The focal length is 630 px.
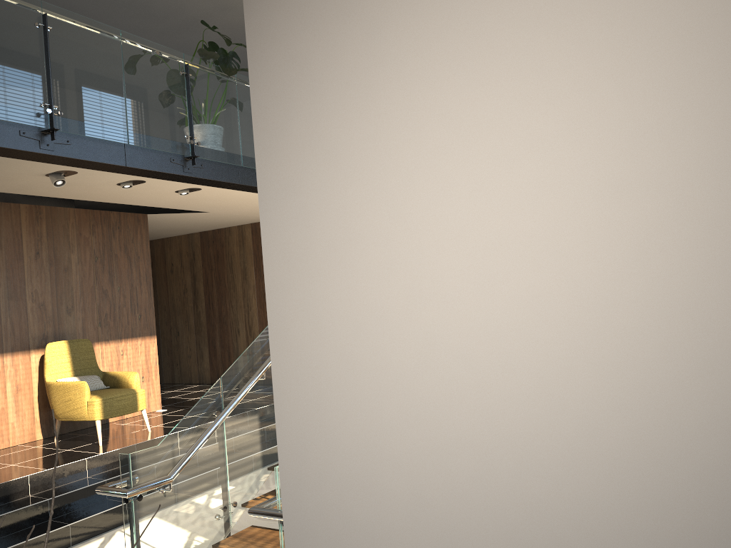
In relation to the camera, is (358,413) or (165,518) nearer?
(358,413)

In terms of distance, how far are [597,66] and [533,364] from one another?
234 mm

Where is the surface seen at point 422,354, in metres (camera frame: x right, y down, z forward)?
(0.05, 0.06, 0.56)

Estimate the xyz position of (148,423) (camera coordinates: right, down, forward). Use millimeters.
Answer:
(-2449, 1592, 7154)

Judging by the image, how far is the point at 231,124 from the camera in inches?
271

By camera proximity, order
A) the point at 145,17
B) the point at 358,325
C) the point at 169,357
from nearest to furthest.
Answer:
the point at 358,325, the point at 145,17, the point at 169,357

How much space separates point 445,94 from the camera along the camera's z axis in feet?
1.78

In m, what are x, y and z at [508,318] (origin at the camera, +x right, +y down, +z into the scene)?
(0.12, 0.03, 0.52)

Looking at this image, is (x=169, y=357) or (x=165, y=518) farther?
(x=169, y=357)

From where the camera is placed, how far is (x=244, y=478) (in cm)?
439

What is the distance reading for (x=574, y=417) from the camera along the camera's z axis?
0.49m

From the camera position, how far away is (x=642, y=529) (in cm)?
47

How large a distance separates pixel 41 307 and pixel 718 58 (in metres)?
7.96

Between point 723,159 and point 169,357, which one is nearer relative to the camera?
point 723,159

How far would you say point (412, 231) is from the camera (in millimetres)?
563

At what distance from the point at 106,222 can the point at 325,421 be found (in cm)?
826

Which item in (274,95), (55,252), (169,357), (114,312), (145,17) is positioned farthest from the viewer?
(169,357)

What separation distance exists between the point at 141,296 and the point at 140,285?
0.51 feet

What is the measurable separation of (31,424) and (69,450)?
972mm

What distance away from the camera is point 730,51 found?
433 millimetres

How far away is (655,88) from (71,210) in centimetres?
825

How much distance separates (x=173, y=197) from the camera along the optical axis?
7575mm

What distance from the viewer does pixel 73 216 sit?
7.76 meters
